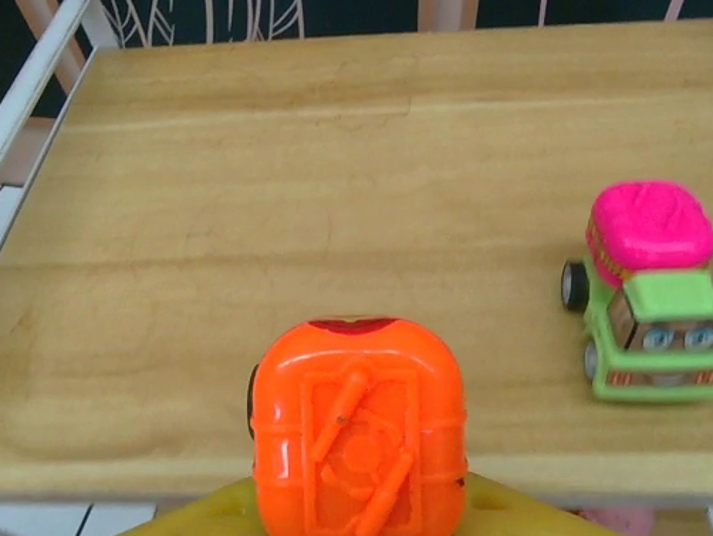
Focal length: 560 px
pixel (666, 285) depth from viewpoint	12.8 cm
farther of the orange car at pixel (360, 440) and the shelf at pixel (246, 212)	The shelf
pixel (296, 103) observed depth	22.6 cm
the pink car at pixel (649, 290) distance from viewpoint	12.8 cm
depth of pixel (24, 448)	14.2 cm
range offset pixel (439, 122) behind pixel (635, 194)	7.2 cm
